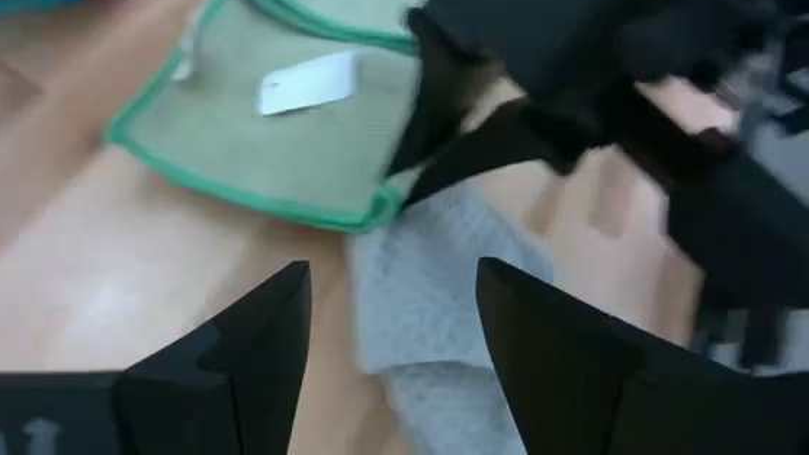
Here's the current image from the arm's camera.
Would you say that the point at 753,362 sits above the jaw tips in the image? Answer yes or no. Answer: no
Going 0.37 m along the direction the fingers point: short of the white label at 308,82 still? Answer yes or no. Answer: no
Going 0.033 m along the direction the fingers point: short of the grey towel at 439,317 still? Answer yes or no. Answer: yes
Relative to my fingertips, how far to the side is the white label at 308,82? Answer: left: 3.2 cm
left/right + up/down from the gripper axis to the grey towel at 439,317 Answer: right: 2.8 cm, down: 5.9 cm
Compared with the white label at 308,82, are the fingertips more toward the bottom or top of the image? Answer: bottom
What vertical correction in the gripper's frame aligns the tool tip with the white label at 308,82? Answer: up: 2.7 cm
